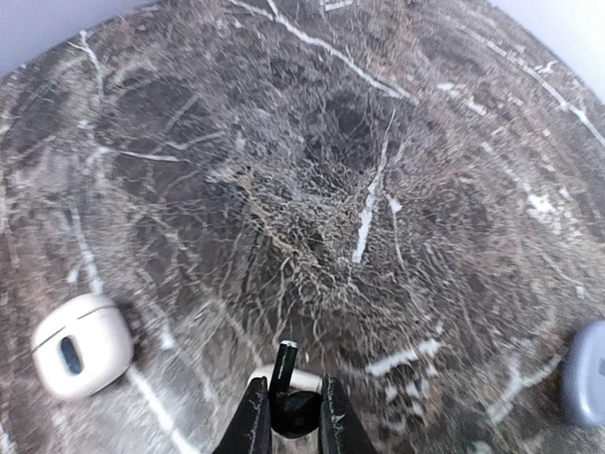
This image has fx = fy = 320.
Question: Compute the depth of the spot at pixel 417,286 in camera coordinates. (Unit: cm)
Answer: 15.5 centimeters

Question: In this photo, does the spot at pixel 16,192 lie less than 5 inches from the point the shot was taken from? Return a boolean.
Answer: false

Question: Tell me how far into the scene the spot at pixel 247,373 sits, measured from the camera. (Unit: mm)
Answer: 137 millimeters

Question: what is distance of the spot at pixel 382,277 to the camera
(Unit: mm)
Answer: 157 millimeters

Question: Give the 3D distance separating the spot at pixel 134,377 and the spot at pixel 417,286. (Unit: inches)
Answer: 5.9 inches

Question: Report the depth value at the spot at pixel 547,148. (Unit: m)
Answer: 0.200 meters

